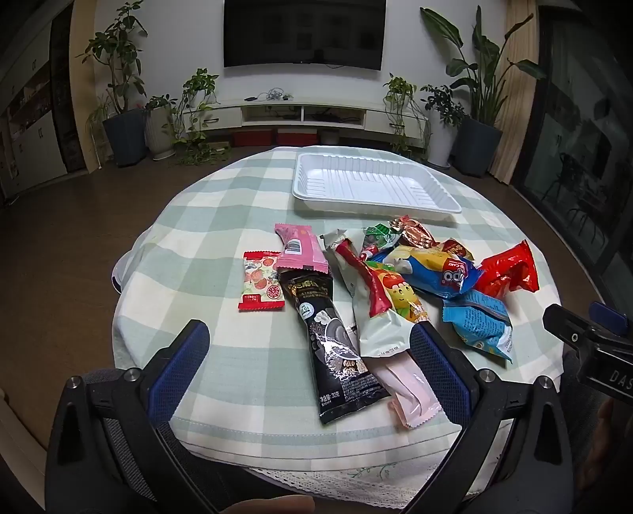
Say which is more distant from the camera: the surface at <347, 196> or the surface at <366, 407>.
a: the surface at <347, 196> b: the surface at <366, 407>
a
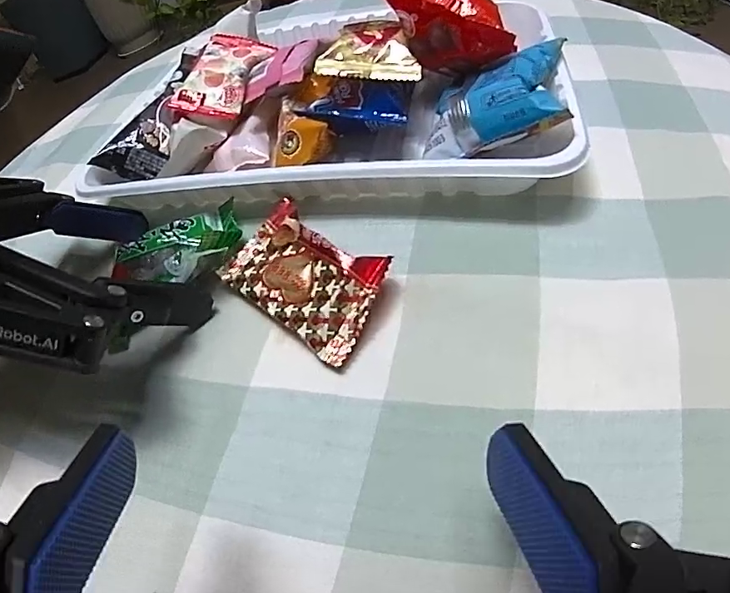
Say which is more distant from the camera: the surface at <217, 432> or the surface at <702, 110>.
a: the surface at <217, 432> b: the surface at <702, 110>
b
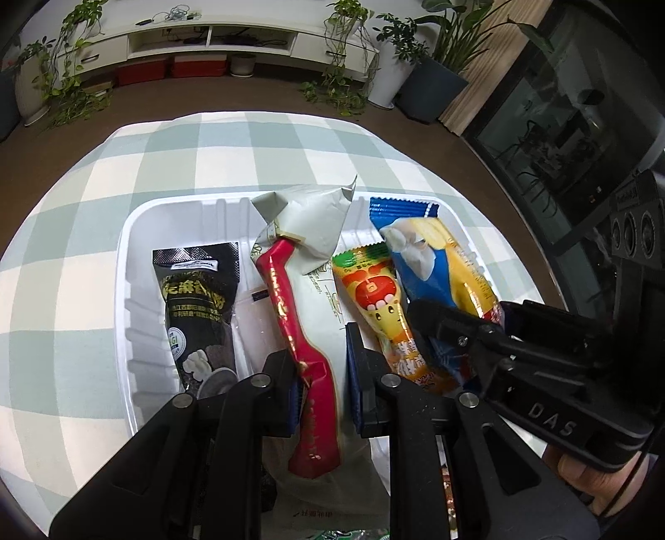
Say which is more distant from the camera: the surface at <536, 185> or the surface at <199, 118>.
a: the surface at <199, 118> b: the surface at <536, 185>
b
